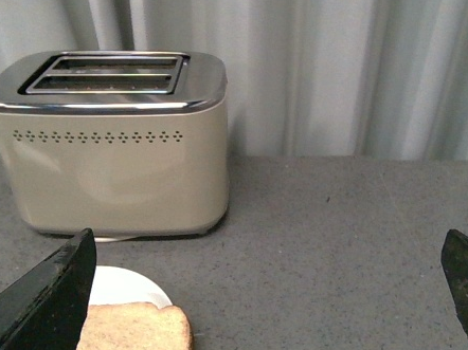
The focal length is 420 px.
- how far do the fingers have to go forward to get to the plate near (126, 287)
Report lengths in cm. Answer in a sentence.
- Projected onto the approach axis, the distance from the fingertips to the plate near (126, 287) comes to 22.2 cm.
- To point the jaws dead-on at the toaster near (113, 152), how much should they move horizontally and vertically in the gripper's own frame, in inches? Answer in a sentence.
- In gripper coordinates, pointing the fingers straight at the toaster near (113, 152) calls for a shift of 4.8 in left and 5.9 in down.
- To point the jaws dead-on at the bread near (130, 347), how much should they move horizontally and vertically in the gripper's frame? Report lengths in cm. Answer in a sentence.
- Aligning the claw with the bread near (130, 347) in the end effector's frame takes 9.0 cm left and 25.9 cm down.
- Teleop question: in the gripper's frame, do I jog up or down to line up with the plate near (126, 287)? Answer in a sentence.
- For pointing at the plate near (126, 287), the required vertical shift in the gripper frame is down.
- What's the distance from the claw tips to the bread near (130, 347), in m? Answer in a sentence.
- Measured from the fingertips, the bread near (130, 347) is 0.311 m away.
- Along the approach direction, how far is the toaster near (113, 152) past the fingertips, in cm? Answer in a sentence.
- For the fingertips to be even with the toaster near (113, 152), the arm must advance 28.9 cm.
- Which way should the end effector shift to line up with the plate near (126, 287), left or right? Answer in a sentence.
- To bring the tool in line with the plate near (126, 287), nudge it left.
